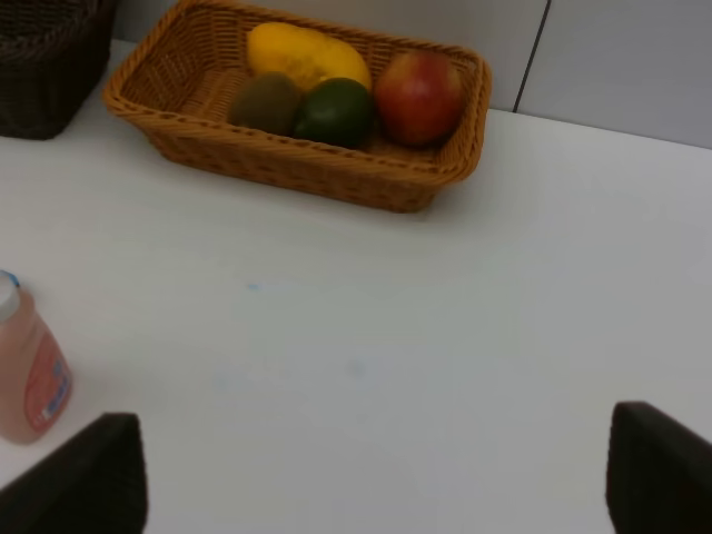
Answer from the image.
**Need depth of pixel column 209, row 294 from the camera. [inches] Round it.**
19in

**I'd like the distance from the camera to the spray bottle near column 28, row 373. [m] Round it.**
0.36m

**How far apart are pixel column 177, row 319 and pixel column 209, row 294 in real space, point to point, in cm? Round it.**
3cm

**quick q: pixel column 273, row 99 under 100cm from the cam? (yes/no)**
yes

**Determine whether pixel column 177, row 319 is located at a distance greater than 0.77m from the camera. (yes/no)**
no

